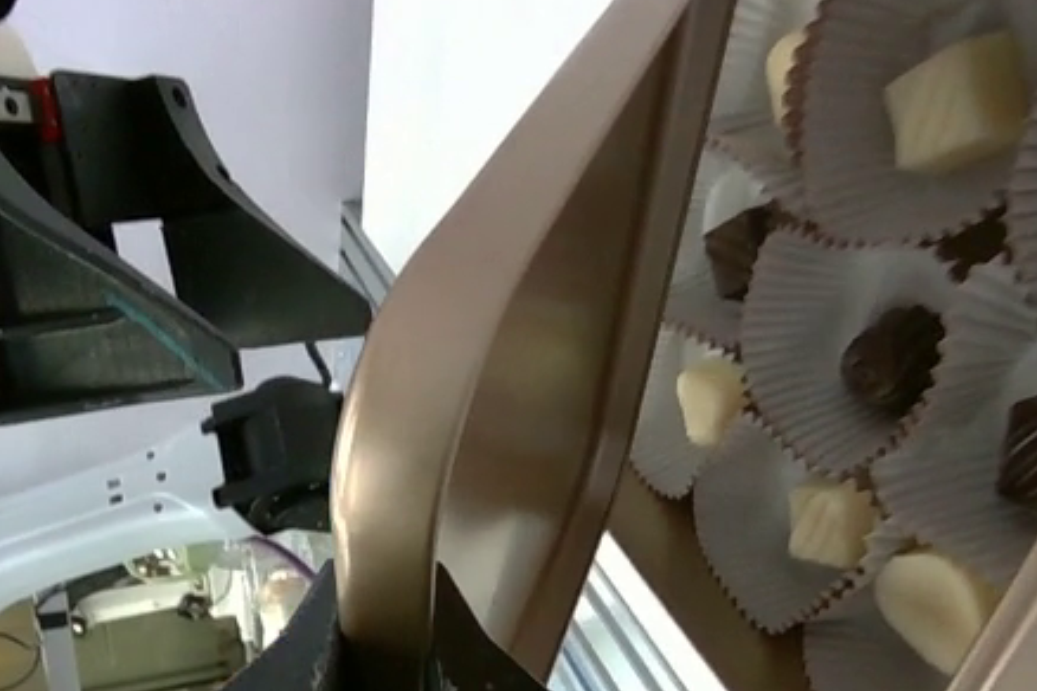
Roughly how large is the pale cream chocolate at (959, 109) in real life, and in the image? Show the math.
Actual size ≈ 2.7 cm
Opposite edges: (940, 52), (976, 160)
Apparent size = √((976 − 940)² + (160 − 52)²) = 114 px
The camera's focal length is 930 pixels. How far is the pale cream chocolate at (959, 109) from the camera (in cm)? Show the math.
Distance = focal length × actual size / apparent size = 930 × 2.7 / 114 = 22.0 cm
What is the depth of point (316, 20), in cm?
71.0
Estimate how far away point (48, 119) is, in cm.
30.2
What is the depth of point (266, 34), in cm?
70.6
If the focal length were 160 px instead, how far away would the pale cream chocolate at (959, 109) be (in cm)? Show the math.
Distance = focal length × actual size / apparent size = 160 × 2.7 / 114 = 3.8 cm
